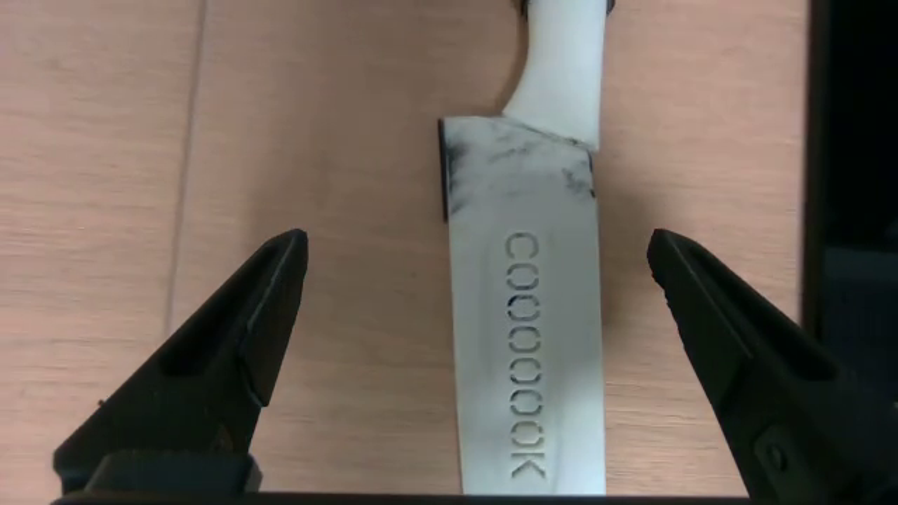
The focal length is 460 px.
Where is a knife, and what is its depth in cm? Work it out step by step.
Position in the image: (540, 351)
Opposite edges: (449, 247), (598, 247)
Apparent size = 598 - 449 = 149 px
Physical size: about 4.5 cm
Depth = focal length * physical size / apparent size = 460 * 4.5 / 149 = 13.9 cm
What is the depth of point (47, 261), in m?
0.14
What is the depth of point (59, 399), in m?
0.14
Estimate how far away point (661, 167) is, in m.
0.15
